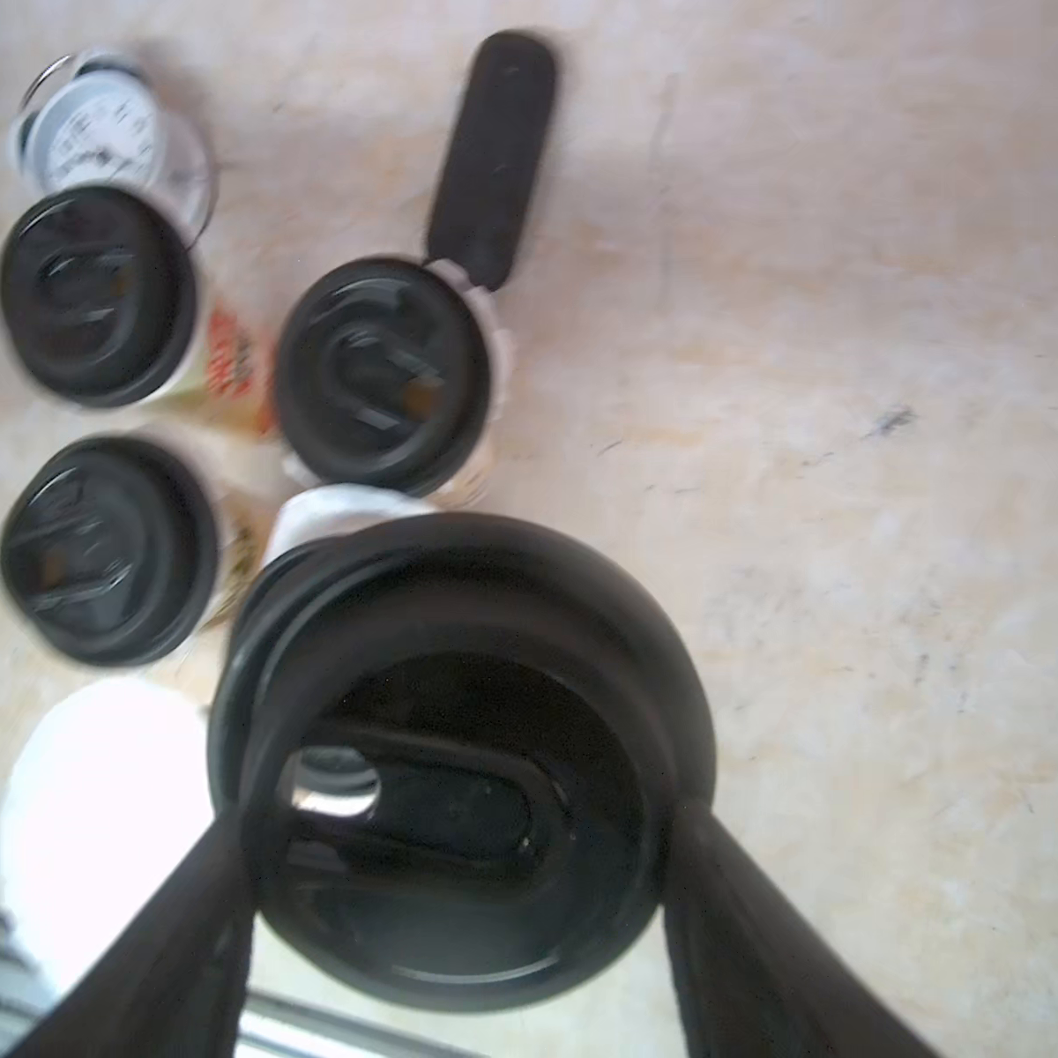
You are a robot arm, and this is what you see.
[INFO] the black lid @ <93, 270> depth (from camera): 24.5 centimeters.
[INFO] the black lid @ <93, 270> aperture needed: 8.2 centimeters.
